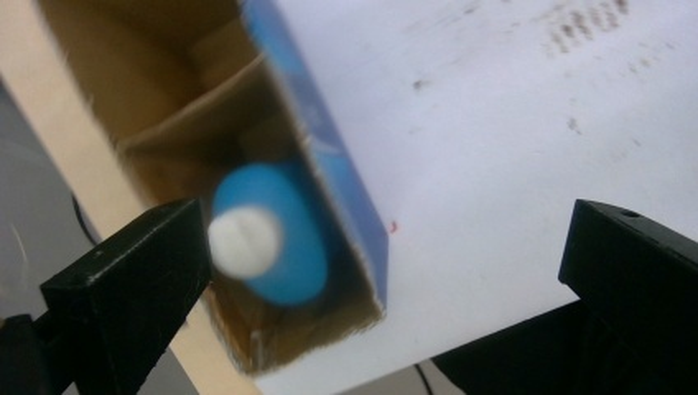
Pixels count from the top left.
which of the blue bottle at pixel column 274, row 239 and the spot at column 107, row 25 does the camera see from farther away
the spot at column 107, row 25
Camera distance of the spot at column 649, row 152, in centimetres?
around 31.7 centimetres
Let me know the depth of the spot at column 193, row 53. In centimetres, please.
around 33.2 centimetres
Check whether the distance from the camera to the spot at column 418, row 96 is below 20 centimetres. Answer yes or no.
no
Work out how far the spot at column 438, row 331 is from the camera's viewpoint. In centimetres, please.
around 36.5 centimetres
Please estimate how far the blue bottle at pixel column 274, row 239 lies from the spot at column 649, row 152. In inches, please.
around 13.6 inches
